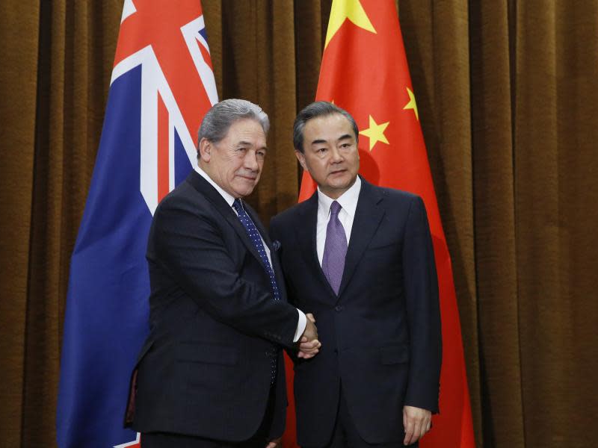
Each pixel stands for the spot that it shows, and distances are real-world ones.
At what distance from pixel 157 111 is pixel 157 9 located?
395 millimetres

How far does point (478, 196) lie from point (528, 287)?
1.53 feet

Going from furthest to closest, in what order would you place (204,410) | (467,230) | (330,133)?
(467,230) → (330,133) → (204,410)

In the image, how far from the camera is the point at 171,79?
2320mm

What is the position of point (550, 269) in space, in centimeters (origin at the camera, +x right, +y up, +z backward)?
(112, -21, -290)

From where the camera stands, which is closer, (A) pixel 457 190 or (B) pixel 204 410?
(B) pixel 204 410

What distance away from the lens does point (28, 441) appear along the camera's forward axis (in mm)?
2603

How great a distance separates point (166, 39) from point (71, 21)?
70 centimetres

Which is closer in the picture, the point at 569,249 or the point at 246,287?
the point at 246,287

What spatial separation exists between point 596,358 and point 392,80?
1.57 m

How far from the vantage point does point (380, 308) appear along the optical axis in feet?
5.64

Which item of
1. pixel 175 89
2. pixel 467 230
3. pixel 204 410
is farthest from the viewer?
pixel 467 230

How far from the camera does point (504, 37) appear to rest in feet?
9.75

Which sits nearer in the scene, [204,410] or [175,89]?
[204,410]

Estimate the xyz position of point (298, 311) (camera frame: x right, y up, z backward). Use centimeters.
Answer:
(0, -22, -159)

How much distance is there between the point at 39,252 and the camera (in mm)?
2671

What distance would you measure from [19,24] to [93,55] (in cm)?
32

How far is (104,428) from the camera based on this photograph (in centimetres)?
211

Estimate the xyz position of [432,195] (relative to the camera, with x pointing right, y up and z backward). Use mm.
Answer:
(507, 109, -2465)

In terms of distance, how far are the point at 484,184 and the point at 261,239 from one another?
5.27 feet

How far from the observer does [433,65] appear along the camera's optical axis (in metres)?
2.99

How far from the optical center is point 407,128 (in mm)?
2482

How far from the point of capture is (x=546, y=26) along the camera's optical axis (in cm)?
298
